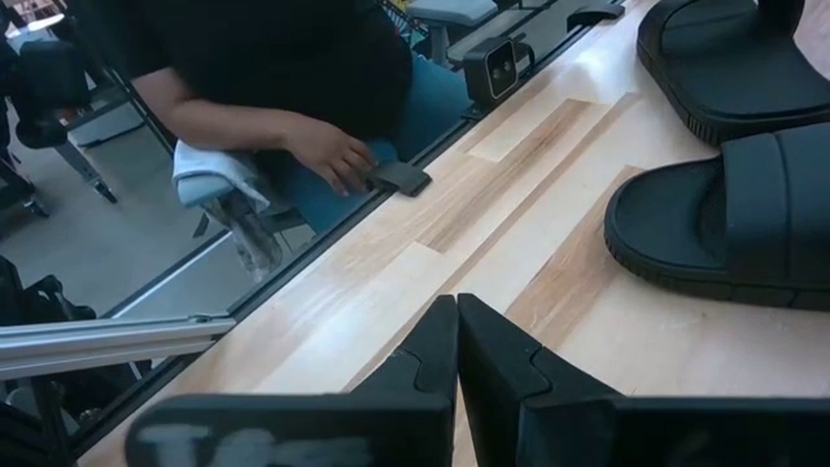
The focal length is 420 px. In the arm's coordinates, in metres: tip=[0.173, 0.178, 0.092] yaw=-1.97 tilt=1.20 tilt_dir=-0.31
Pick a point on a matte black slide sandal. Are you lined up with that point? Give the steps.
Matte black slide sandal: pixel (724, 258)
Where the gripper would land if lowered straight down: (496, 465)
Gap right in the image ≈ 0.122 m
Gap up in the image ≈ 0.074 m
Image right, in the arm's axes = (cos(yaw), sin(yaw)) = (cos(-1.97), sin(-1.97)) = (-0.389, -0.921)
Image up, in the arm's axes = (-sin(yaw), cos(yaw)) = (0.921, -0.389)
Move = gap right × image right + gap up × image up = 0.122 × (-0.389, -0.921) + 0.074 × (0.921, -0.389) = (0.021, -0.141) m
Goal = tip + move = (0.173, 0.178) + (0.021, -0.141) = (0.194, 0.037) m
Distance to move = √(0.021² + (-0.141)²) = 0.143 m
Lined up (within 0.02 m)? 0.143 ≥ 0.02, so no
